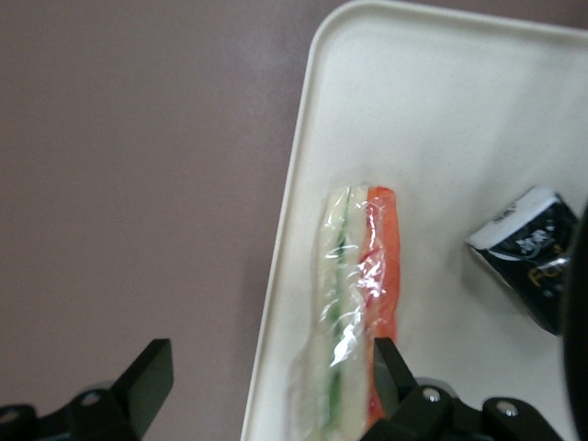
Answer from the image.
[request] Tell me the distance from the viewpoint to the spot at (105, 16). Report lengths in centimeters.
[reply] The camera is 22.9 cm from the spot at (105, 16).
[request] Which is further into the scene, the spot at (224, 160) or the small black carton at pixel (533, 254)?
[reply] The spot at (224, 160) is further away.
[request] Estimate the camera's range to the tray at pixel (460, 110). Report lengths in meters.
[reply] The tray at pixel (460, 110) sits about 0.214 m away.
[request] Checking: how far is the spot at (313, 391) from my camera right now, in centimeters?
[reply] Around 21.7 cm.
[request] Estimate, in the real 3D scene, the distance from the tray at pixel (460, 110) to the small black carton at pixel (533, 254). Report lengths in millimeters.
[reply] Looks like 93 mm.
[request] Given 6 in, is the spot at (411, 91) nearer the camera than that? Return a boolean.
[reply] false
